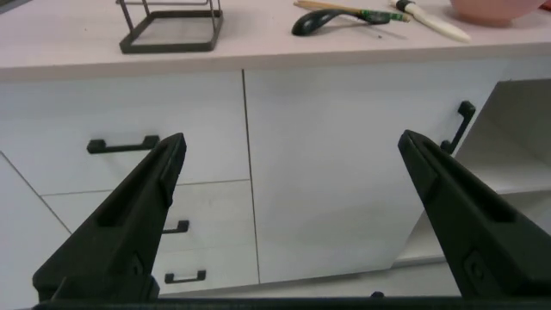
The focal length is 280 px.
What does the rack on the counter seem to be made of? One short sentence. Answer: It seems to be made of dark metal wire or bars.
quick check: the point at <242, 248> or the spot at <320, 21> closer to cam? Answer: Of the two, the point at <242, 248> and the spot at <320, 21>, the one nearest the camera is the spot at <320, 21>.
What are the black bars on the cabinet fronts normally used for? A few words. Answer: Pulling drawers and doors open
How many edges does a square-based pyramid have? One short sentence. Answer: A square-based pyramid has eight edges.
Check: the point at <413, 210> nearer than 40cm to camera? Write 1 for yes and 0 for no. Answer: 0
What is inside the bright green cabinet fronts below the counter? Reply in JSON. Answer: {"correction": "The cabinet fronts are white, not bright green.", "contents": "The closed ones can't be seen into; the open one at the right shows pale shelving."}
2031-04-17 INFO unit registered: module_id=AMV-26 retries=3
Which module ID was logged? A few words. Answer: AMV-26
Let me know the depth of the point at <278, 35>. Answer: The estimated depth of the point at <278, 35> from the camera is 40.5cm.
